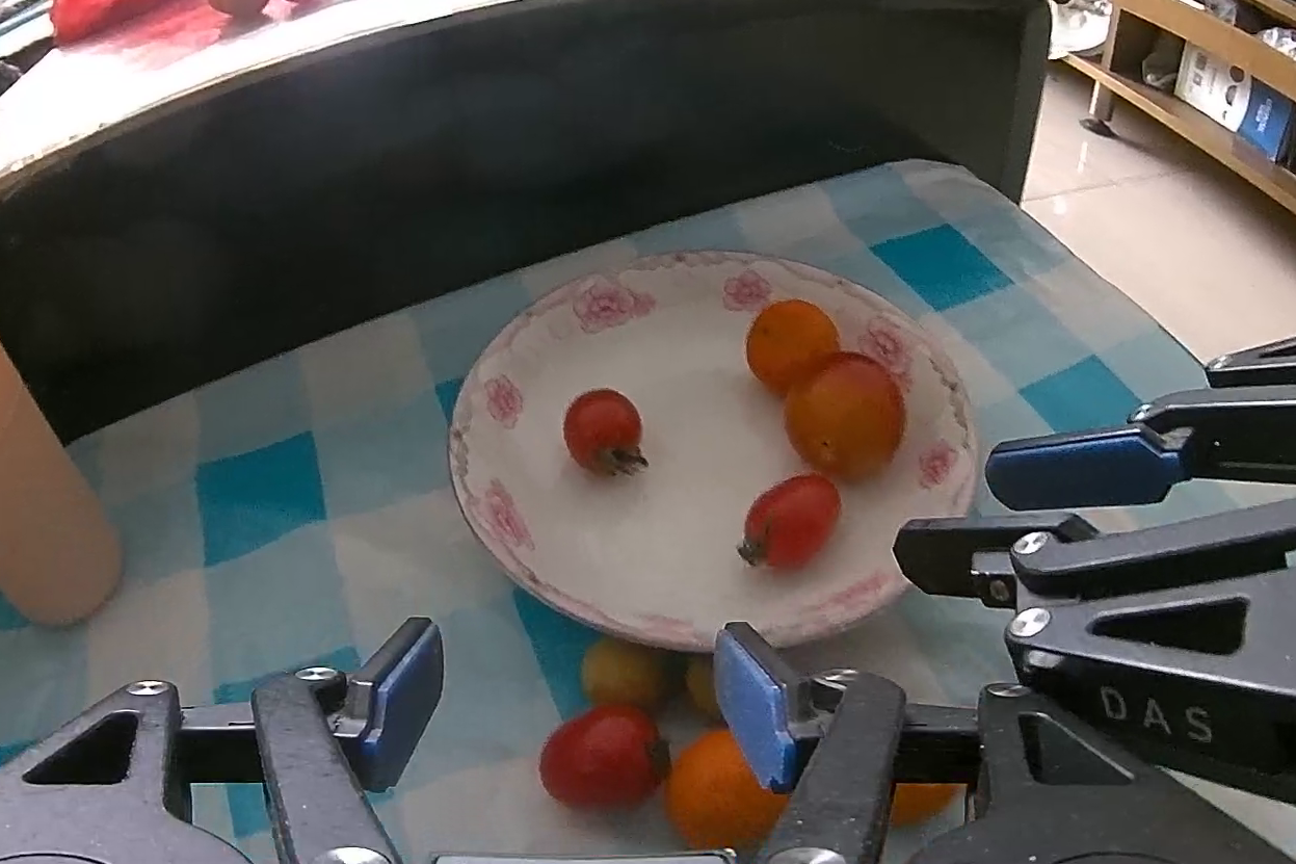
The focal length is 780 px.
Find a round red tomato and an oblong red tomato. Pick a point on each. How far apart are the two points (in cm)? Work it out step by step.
Round red tomato: at (602, 428), depth: about 26.5 cm
Oblong red tomato: at (794, 522), depth: about 23.2 cm
Offset in the image plane: about 6.5 cm
Depth offset = 26.5 - 23.2 = 3.3 cm
Total distance = sqrt(offset in the image plane^2 + depth offset^2) = sqrt(6.5^2 + 3.3^2) = 7.3 cm
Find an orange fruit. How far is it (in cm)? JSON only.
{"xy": [716, 787], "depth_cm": 18.4}
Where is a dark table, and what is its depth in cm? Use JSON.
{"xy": [482, 174], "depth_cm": 32.3}
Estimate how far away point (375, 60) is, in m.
0.263
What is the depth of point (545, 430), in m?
0.289
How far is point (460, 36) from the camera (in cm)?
26.9
